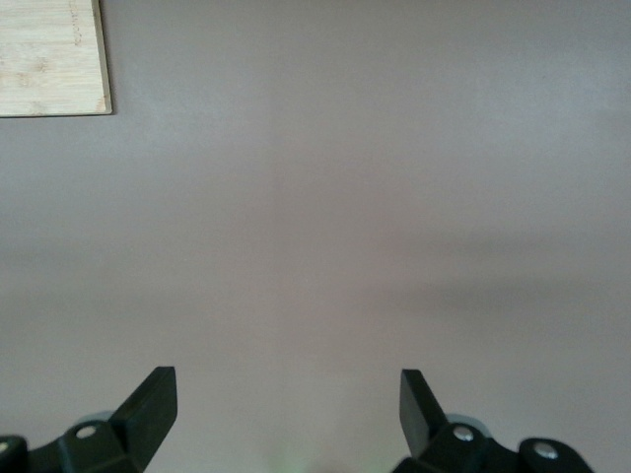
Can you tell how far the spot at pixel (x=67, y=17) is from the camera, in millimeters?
508 mm
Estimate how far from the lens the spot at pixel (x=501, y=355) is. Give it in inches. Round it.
24 in
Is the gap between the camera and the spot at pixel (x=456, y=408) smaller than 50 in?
yes
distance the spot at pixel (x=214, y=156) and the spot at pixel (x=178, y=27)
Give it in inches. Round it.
7 in
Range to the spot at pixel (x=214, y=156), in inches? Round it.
22 in
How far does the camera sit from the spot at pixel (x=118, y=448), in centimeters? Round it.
11 cm
